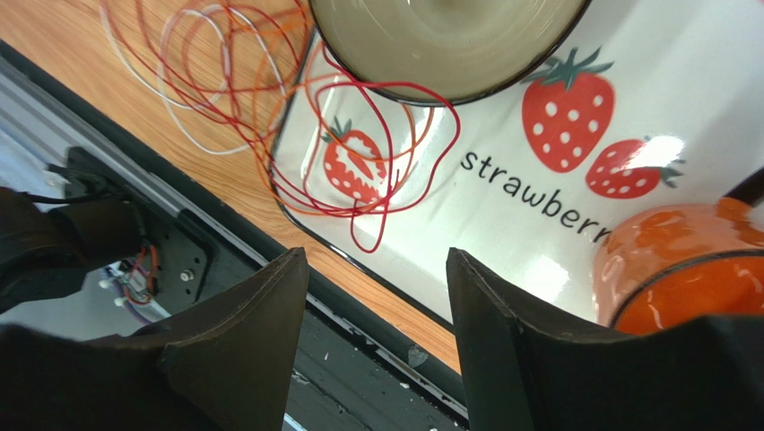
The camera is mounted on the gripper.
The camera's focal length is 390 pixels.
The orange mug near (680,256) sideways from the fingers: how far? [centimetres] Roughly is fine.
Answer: 11 cm right
